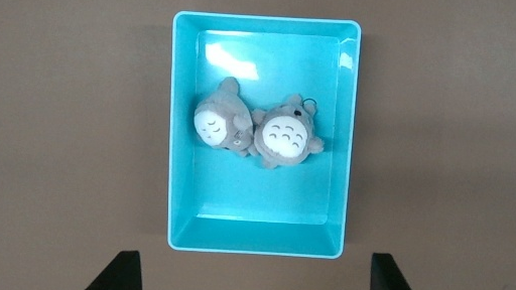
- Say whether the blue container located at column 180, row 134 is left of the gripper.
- Yes.
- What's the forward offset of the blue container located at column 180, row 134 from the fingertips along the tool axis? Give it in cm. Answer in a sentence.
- Measured along the approach axis, the fingertips are short of the blue container located at column 180, row 134 by 39.2 cm.
